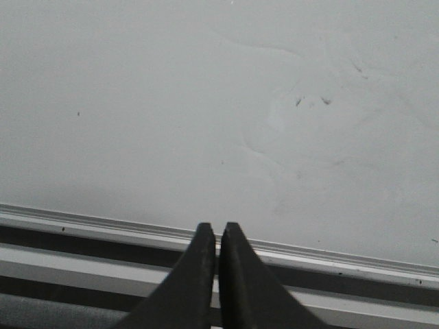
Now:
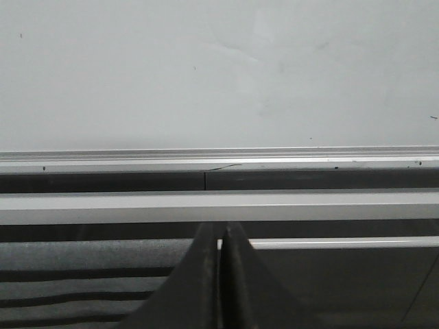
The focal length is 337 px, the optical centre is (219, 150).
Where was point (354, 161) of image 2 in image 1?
[357, 270]
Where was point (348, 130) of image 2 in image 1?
[355, 239]
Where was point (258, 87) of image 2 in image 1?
[276, 187]
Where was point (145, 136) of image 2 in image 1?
[165, 214]
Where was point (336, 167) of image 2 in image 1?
[340, 273]
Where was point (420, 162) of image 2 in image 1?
[421, 281]
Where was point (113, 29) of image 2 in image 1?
[159, 121]
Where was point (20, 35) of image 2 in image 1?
[78, 114]
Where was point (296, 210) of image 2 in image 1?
hidden
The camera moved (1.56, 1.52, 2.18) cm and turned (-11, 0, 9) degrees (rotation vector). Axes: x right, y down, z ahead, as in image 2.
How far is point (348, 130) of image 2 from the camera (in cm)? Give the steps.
In image 1: (355, 239)
Lens distortion: small
Corrected for the turn = (355, 239) rotated by (11, 0, -9) degrees = (359, 151)
Disparity in y = 151 - 130 = 21 px
Pixels from centre = 151 - 150 = 1 px
Depth = (focal length · move down - pixels from centre · move ahead) / disparity = (337 · 1.52 - 1 · 2.18) / 21 = (512.24 - 2.18) / 21 = 510.06 / 21 = 24.3 cm
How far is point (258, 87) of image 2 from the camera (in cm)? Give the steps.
In image 1: (276, 187)
Lens distortion: small
Corrected for the turn = (276, 187) rotated by (11, 0, -9) degrees = (276, 113)
Disparity in y = 113 - 87 = 26 px
Pixels from centre = 113 - 150 = -37 px
Depth = (focal length · move down - pixels from centre · move ahead) / disparity = (337 · 1.52 - (-37) · 2.18) / 26 = (512.24 - (-80.66)) / 26 = 592.9 / 26 = 22.8 cm
